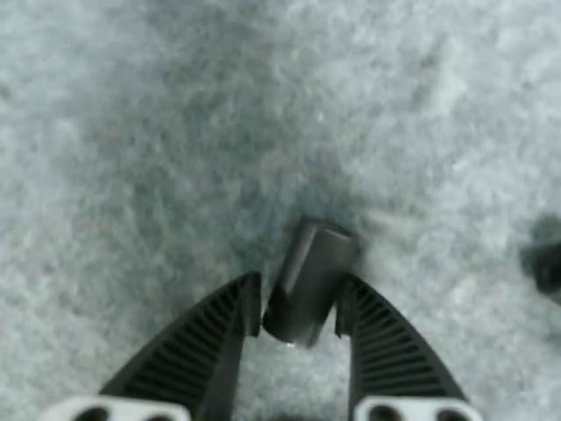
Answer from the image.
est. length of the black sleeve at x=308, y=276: 0.036 meters.
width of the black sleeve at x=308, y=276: 0.017 meters.
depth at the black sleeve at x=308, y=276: 0.108 meters.
